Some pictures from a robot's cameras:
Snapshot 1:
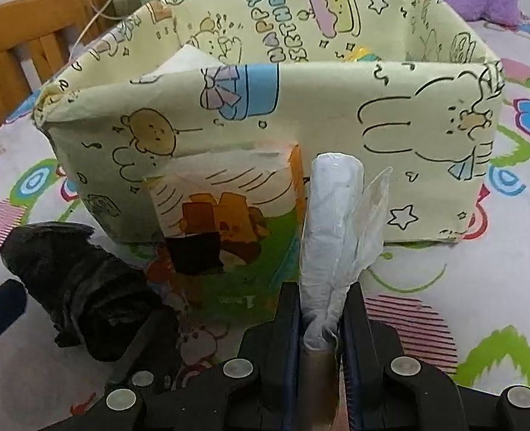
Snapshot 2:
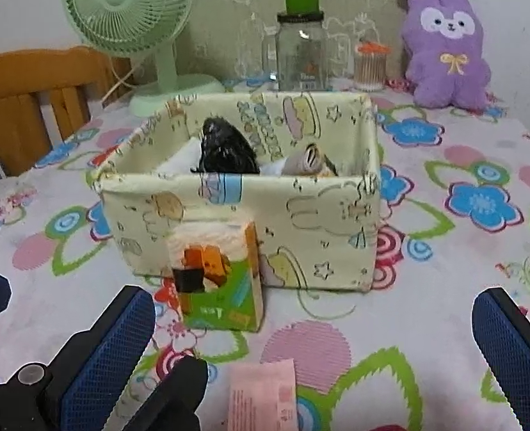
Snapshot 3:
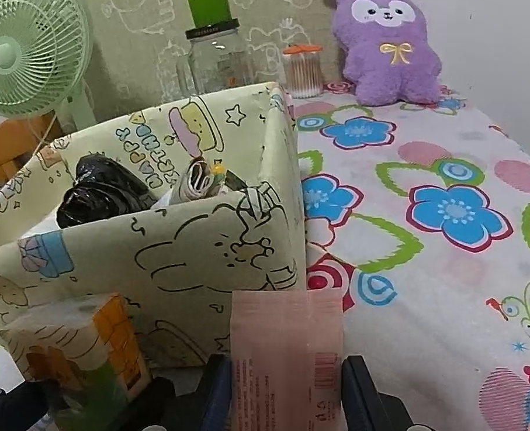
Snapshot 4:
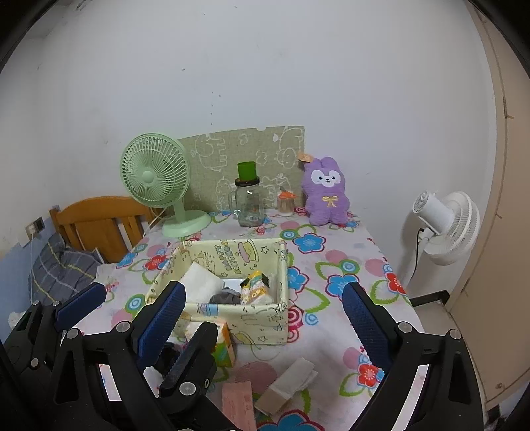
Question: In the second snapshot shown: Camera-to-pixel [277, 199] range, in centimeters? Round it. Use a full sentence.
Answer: The distance between the lens and pixel [277, 199] is 24 cm.

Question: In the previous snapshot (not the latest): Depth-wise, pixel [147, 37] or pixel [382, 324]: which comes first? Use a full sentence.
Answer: Looking at pixel [147, 37] and pixel [382, 324], the camera sits closer to pixel [382, 324].

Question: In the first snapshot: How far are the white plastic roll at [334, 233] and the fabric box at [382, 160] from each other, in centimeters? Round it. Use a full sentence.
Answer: The 3D distance between the white plastic roll at [334, 233] and the fabric box at [382, 160] comes to 5 cm.

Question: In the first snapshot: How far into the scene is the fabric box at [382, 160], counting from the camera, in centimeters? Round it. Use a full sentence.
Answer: From the lens, the fabric box at [382, 160] is about 14 cm away.

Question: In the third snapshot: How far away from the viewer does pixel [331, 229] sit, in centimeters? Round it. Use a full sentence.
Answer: The z-distance from the camera to pixel [331, 229] is 25 cm.

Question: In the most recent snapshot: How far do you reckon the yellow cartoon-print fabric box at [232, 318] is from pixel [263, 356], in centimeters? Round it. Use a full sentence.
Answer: Going straight from the yellow cartoon-print fabric box at [232, 318] to pixel [263, 356] covers 9 cm.

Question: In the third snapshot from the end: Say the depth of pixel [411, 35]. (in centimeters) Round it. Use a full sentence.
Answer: The range from the camera to pixel [411, 35] is 55 cm.

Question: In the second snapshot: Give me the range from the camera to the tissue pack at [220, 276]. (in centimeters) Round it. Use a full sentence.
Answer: The range from the camera to the tissue pack at [220, 276] is 24 cm.

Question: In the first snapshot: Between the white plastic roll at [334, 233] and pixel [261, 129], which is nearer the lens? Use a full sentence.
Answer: For pixel [261, 129] versus the white plastic roll at [334, 233], closer to the camera is the white plastic roll at [334, 233].

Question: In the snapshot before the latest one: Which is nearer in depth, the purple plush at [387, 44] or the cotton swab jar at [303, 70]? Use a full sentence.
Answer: Of the cotton swab jar at [303, 70] and the purple plush at [387, 44], the one nearer the lens is the purple plush.

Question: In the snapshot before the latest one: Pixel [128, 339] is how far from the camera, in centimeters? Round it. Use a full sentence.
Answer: The range from the camera to pixel [128, 339] is 13 cm.

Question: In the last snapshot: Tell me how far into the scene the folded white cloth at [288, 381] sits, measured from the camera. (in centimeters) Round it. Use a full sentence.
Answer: From the look of it, the folded white cloth at [288, 381] is 21 cm from the camera.

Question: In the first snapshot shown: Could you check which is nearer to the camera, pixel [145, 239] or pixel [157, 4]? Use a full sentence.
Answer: Of pixel [145, 239] and pixel [157, 4], the lower depth value goes to pixel [145, 239].

